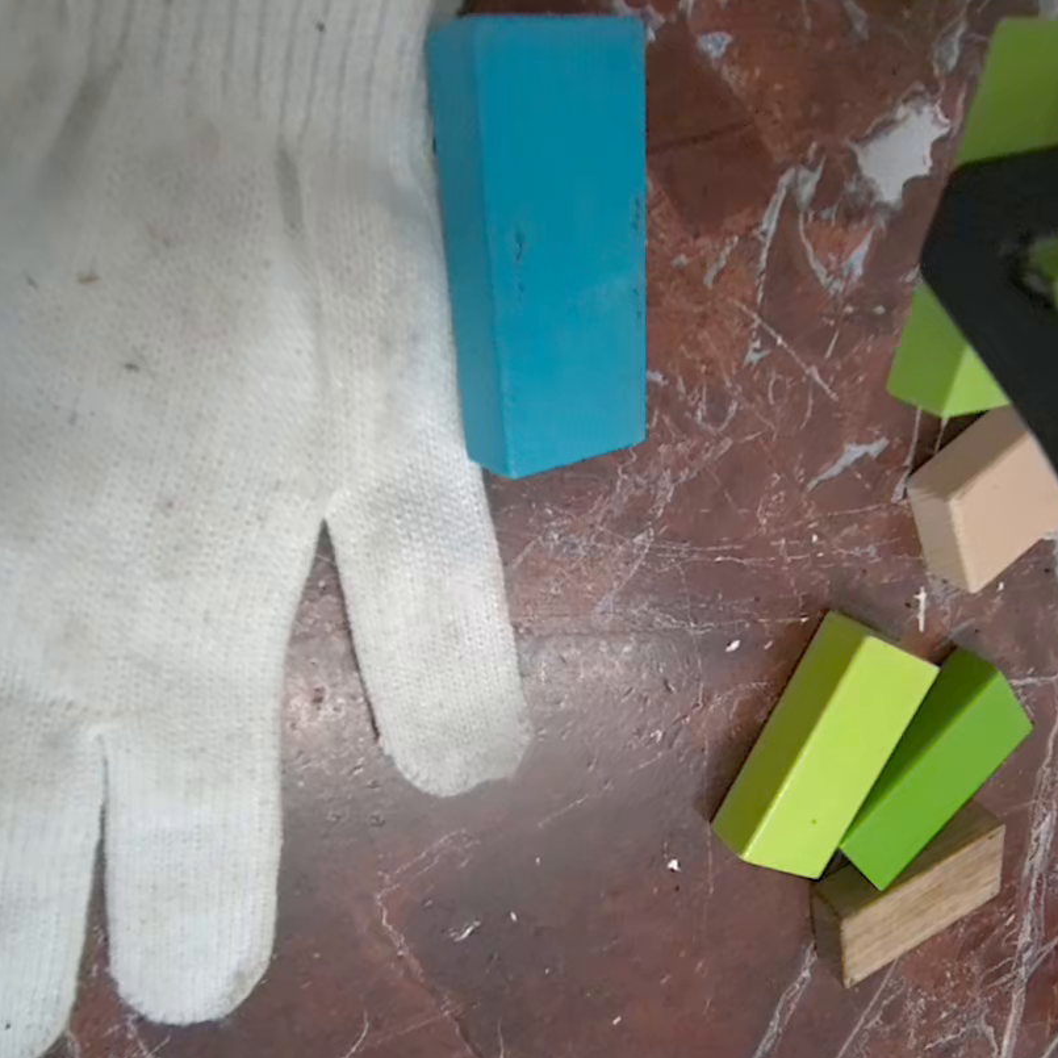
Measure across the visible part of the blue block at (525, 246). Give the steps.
Actual size ≈ 3.2 cm
Endpoints: (446, 247), (645, 245)
Apparent size = sqrt((645 - 446)^2 + (247 - 245)^2) = 199 px
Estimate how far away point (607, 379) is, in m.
0.15
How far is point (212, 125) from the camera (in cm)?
11.8
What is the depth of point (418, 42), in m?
0.12
